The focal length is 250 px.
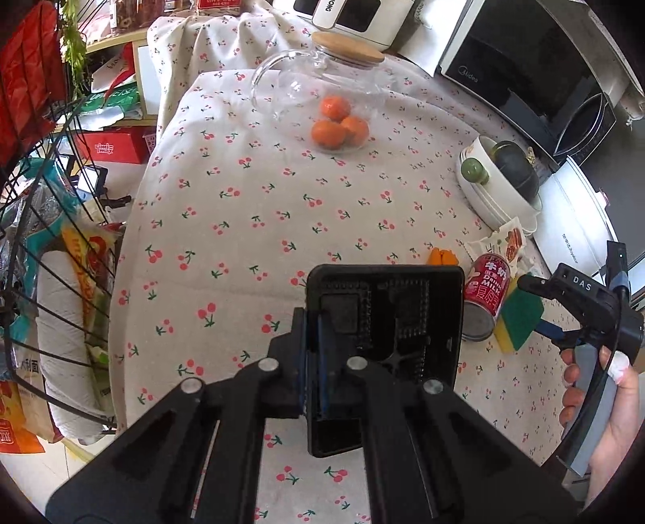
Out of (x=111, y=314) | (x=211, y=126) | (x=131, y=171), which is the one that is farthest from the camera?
(x=131, y=171)

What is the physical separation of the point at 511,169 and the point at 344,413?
0.36 metres

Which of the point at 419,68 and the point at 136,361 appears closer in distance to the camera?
the point at 136,361

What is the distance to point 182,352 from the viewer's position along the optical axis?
0.14 m

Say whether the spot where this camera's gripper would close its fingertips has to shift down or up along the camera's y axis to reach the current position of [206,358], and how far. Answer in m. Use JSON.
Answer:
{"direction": "down", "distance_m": 0.036}

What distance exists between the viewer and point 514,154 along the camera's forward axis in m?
0.24

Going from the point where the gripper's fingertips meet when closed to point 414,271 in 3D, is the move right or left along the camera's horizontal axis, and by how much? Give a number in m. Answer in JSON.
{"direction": "right", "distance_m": 0.061}

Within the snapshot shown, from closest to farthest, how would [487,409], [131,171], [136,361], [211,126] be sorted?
[136,361] → [487,409] → [211,126] → [131,171]

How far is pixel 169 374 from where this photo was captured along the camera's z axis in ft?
0.43

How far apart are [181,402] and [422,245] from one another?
247 mm

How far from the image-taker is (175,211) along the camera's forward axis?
0.615 ft

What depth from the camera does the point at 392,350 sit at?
0.14 metres

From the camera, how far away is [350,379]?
75mm

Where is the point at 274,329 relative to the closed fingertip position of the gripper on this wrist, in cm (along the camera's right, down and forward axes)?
(-2.6, 1.9, 3.8)

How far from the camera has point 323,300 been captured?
0.407 ft

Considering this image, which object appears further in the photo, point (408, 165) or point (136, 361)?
point (408, 165)

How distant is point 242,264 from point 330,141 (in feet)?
0.56

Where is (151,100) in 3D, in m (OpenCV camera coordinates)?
(-0.332, -0.316, 0.360)

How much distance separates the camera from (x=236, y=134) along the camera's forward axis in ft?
0.81

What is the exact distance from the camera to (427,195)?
11.27 inches

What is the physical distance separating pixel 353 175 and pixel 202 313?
0.682ft

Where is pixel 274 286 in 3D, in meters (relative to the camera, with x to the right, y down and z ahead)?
(-0.028, 0.025, 0.183)

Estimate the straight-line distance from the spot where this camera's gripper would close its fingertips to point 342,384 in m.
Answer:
0.06

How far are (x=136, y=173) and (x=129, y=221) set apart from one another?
529 millimetres

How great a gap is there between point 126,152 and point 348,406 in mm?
788

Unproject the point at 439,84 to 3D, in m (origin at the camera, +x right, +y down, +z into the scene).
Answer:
(0.216, -0.288, 0.307)

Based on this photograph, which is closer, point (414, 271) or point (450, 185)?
point (414, 271)
